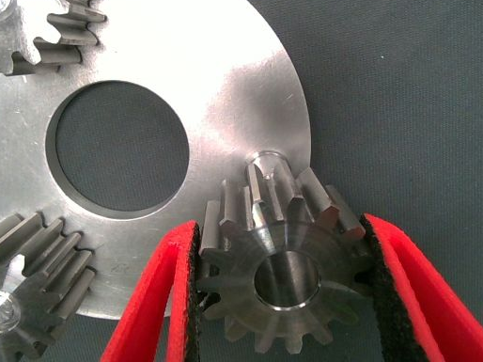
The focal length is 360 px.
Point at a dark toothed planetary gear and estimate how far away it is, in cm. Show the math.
Pixel: (285, 251)
Opposite edges: (202, 242), (366, 269)
Apparent size = sqrt((366 - 202)^2 + (269 - 242)^2) = 166 px
Actual size: about 3.9 cm
Distance = focal length * actual size / apparent size = 360 * 3.9 / 166 = 8.5 cm
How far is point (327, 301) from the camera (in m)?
0.09
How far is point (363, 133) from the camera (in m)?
0.14
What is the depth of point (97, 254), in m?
0.14
